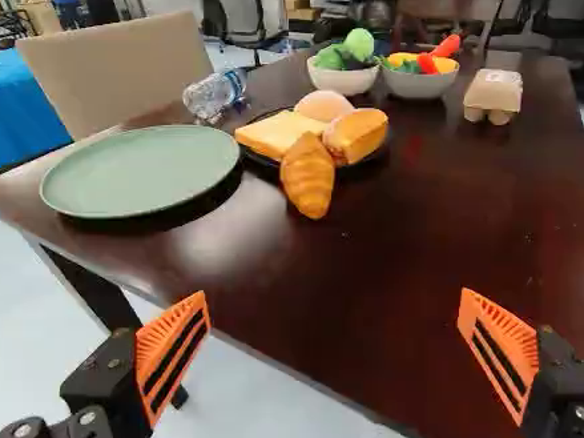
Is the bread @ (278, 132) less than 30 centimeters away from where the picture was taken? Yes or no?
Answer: No
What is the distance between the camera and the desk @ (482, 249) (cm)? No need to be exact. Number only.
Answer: 31
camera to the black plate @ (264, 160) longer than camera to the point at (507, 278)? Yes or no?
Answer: Yes
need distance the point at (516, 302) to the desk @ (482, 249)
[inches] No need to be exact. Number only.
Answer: 3
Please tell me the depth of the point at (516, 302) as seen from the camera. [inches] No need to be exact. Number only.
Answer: 10
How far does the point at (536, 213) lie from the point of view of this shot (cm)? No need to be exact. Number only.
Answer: 34
